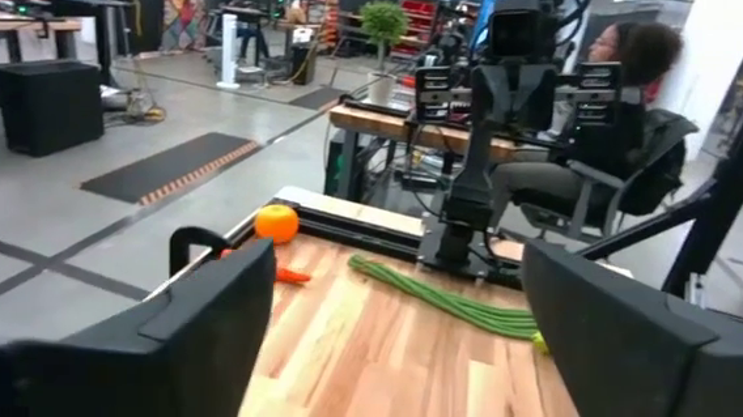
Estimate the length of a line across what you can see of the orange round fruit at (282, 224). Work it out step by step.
Actual span ≈ 7.4 cm
Opposite edges: (256, 221), (297, 227)
Apparent span = √((297 - 256)² + (227 - 221)²) = 41 px
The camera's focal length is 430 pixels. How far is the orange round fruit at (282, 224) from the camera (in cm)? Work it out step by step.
Distance = focal length · actual span / apparent span = 430 · 7.4 / 41 = 77.6 cm
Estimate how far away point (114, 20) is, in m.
4.032
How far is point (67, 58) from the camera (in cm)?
341.7
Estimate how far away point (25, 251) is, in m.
1.963
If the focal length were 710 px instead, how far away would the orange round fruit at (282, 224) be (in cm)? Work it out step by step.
Distance = focal length · actual span / apparent span = 710 · 7.4 / 41 = 128.1 cm
